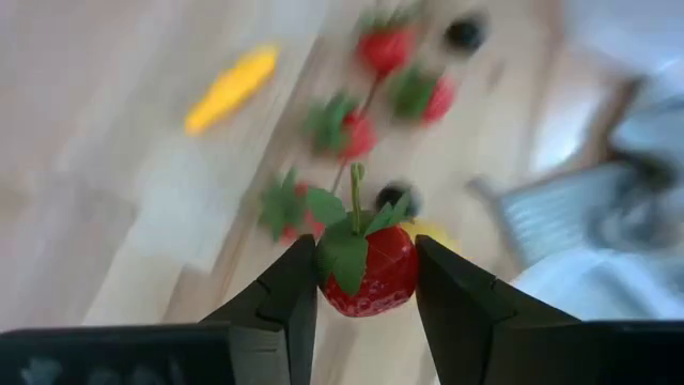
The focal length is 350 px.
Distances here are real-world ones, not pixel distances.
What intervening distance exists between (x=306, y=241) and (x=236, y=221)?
0.097 meters

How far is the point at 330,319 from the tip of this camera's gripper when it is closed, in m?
0.099

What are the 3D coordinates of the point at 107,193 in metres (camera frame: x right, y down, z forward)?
(-0.114, 0.000, 0.170)

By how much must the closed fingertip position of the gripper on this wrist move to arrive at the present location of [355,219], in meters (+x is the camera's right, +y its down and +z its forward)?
(-0.006, -0.011, -0.008)

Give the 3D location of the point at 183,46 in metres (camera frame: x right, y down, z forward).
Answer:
(-0.086, -0.080, 0.189)

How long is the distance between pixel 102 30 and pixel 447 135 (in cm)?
20.7

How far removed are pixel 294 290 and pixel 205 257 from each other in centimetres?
12.5

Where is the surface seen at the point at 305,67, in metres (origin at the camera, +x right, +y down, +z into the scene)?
(-0.021, -0.075, 0.209)

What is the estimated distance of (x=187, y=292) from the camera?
0.173m

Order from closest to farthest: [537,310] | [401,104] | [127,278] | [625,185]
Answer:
[537,310]
[127,278]
[401,104]
[625,185]

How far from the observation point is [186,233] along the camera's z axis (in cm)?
17.7

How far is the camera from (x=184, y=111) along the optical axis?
18.4 centimetres

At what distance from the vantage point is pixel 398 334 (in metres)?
0.203

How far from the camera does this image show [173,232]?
175 millimetres

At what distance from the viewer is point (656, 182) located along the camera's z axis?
9.62 inches

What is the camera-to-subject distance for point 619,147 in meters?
0.264

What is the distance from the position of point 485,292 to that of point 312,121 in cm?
13.8

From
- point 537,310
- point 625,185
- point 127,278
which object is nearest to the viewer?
point 537,310

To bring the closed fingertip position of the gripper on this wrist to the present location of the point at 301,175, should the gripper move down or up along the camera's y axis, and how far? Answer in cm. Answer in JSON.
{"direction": "up", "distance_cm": 2.8}

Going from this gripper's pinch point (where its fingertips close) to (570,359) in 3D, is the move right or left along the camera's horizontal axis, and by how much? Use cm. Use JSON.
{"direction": "right", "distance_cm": 1.9}

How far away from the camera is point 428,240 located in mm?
102

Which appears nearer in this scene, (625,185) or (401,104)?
(401,104)

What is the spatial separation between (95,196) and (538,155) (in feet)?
0.927

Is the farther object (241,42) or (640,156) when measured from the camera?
(640,156)

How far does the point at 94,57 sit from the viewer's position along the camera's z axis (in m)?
0.175

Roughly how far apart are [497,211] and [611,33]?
0.546 ft

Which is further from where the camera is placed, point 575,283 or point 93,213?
point 575,283
